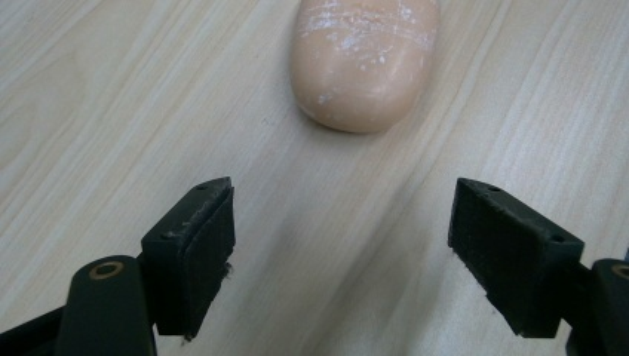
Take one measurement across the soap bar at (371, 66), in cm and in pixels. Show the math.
Physical size: about 5.4 cm
Edge pixels: (291, 66), (429, 66)
Size in the image = 429 - 291 = 138 px
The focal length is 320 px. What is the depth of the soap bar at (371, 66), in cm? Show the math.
Distance from the camera = focal length * physical size / size in the image = 320 * 5.4 / 138 = 12.5 cm
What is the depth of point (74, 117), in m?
0.149
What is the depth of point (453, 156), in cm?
13.6
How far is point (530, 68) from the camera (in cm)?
14.3
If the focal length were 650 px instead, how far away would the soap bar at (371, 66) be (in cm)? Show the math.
Distance from the camera = focal length * physical size / size in the image = 650 * 5.4 / 138 = 25.4 cm
